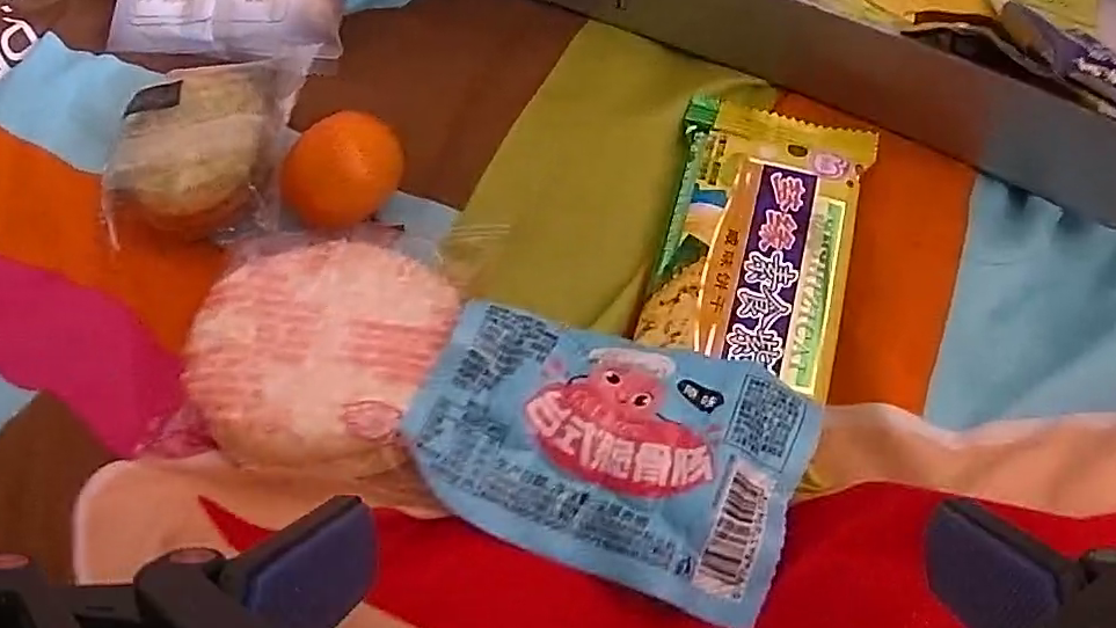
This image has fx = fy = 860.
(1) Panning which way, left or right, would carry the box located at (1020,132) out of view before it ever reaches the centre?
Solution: Left
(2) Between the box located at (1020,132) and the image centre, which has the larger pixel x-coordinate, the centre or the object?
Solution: The object
